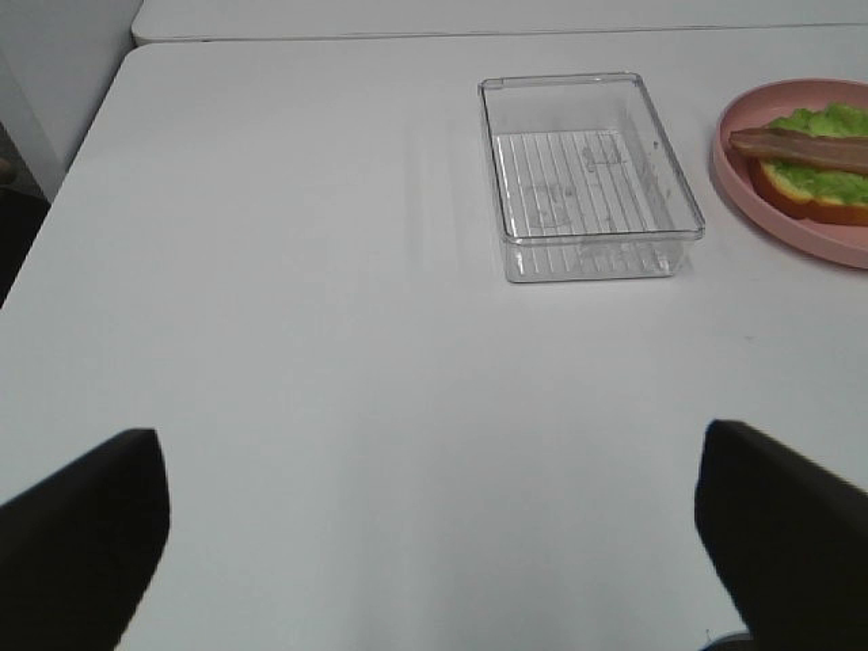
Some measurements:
How much reach is still needed along the approach axis to get level with the plate at (842, 244)?

33.5 cm in the pointing direction.

is the plate at (842, 244) more right than the gripper fingers

yes

